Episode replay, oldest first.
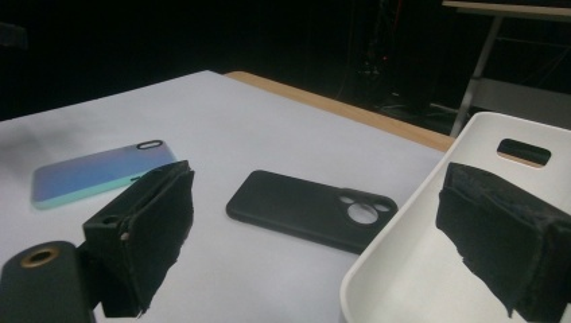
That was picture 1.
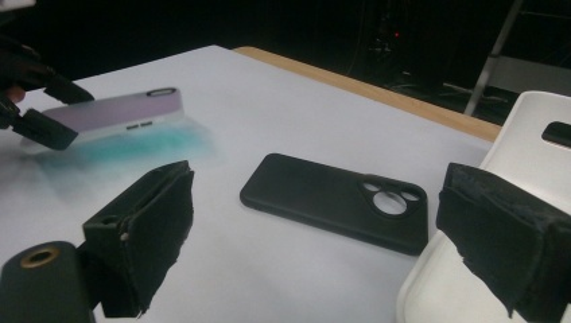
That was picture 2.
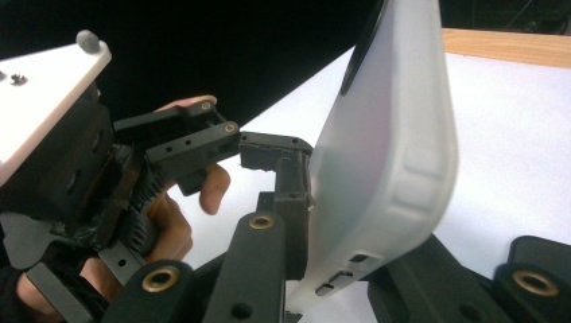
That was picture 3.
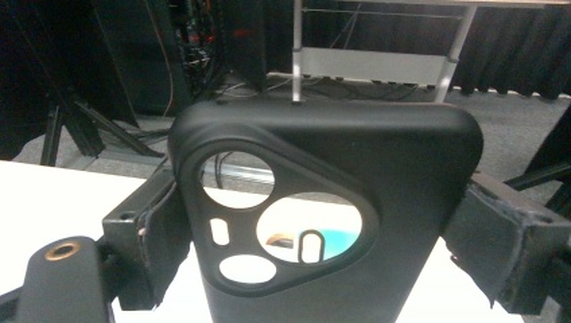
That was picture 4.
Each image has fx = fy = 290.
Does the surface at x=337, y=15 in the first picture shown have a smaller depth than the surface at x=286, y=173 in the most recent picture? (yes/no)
No

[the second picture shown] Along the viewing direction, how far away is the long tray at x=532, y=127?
About 259 mm

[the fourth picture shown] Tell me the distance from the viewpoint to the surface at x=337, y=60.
About 1494 mm

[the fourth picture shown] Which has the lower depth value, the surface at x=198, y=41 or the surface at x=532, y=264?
The surface at x=532, y=264

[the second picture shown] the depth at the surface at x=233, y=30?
About 1418 mm

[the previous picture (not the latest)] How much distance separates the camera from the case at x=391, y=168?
About 50 mm

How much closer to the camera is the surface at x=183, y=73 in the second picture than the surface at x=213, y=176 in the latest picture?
857 mm

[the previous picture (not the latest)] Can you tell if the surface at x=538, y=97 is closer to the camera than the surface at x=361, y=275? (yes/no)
No

